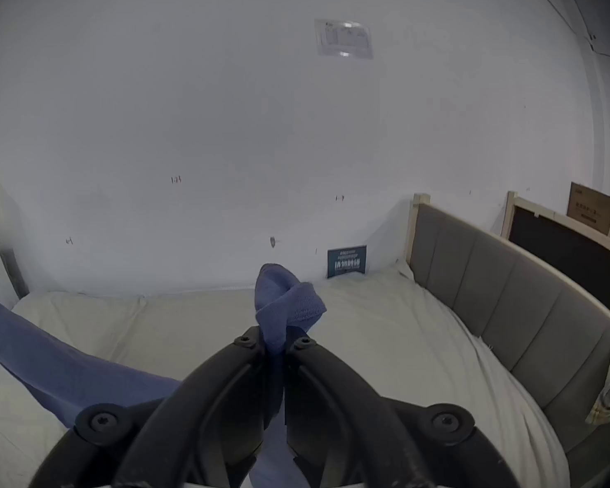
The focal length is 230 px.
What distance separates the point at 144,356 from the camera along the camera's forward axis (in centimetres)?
53.2

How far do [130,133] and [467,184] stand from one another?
1534mm

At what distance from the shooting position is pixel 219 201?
806 mm

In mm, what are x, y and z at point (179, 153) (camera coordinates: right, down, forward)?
(-443, -323, 709)

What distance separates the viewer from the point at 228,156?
29.66 inches

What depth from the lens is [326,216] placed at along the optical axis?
0.91 m

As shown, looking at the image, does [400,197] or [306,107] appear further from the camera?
[400,197]

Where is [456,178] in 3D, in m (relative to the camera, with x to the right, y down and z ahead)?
(0.755, -0.302, 0.979)

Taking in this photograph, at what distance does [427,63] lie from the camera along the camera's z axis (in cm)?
74.3

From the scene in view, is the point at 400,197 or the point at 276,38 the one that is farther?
the point at 400,197

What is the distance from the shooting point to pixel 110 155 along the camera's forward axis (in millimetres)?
640

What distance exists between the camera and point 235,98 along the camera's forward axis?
0.68 meters

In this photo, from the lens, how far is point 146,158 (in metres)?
0.69

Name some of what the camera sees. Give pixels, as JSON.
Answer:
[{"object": "grey padded headboard", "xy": [513, 299]}, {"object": "bunched blue knot", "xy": [286, 302]}]

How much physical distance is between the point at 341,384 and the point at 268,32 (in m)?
0.97

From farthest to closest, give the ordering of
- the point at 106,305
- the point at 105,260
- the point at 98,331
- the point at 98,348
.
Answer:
the point at 105,260 → the point at 106,305 → the point at 98,331 → the point at 98,348

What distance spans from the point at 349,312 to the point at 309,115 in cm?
69.8

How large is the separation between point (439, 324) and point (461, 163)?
2.586 ft
